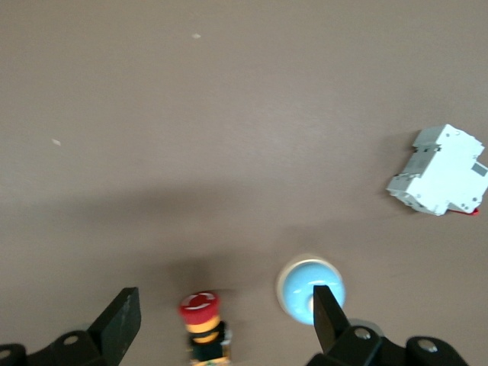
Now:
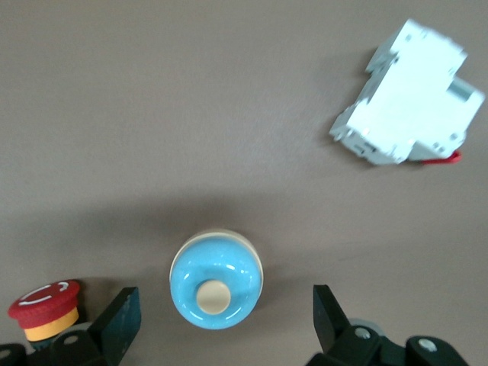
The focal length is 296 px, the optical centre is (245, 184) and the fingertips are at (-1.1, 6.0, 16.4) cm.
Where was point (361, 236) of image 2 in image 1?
[407, 260]
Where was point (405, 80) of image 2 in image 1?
[444, 162]
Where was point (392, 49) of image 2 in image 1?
[437, 142]
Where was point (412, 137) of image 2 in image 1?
[447, 199]
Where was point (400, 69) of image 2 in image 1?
[443, 156]
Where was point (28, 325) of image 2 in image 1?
[195, 322]
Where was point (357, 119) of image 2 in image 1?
[413, 188]
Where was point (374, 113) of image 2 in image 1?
[425, 184]
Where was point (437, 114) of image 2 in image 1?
[464, 185]
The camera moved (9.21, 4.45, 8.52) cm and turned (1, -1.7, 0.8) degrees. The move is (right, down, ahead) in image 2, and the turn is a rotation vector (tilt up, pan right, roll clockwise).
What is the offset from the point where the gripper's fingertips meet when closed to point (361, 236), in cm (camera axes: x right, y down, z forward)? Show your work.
In image 1: (407, 260)
Lens distortion: small
Corrected for the turn = (407, 260) rotated by (-1, 1.7, -0.8) degrees = (421, 264)
Disparity in x = 421 - 361 = 60 px
Pixels from centre = 421 - 245 = 176 px
Depth = (focal length * move right - pixels from centre * move ahead) / disparity = (296 * 9.21 - 176 * 8.52) / 60 = (2726.16 - 1499.52) / 60 = 1226.64 / 60 = 20.4 cm
Right of the camera = (x - centre x) * depth / focal length = (361 - 245) * 20.4 / 296 = 8.0 cm
Down from the camera = (y - centre y) * depth / focal length = (236 - 184) * 20.4 / 296 = 3.6 cm
Offset = (right, down, depth) - fingertips = (8.0, 3.6, 20.4) - (-1.1, 6.0, 16.4) = (9.1, -2.4, 4.0) cm
Between the fingers? no
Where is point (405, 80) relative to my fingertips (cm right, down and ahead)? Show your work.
In image 1: (444, 162)
Lens distortion: small
Corrected for the turn = (444, 162) rotated by (-1, 1.7, -0.8) degrees = (456, 164)
Disparity in y = 164 - 80 = 84 px
Pixels from centre = 164 - 184 = -20 px
Depth = (focal length * move down - pixels from centre * move ahead) / disparity = (296 * 4.45 - (-20) * 8.52) / 84 = (1317.2 - (-170.4)) / 84 = 1487.6 / 84 = 17.7 cm
Right of the camera: about 9.7 cm
Down from the camera: about -6.3 cm
Offset = (right, down, depth) - fingertips = (9.7, -6.3, 17.7) - (-1.1, 6.0, 16.4) = (10.8, -12.3, 1.3) cm
Between the fingers? no
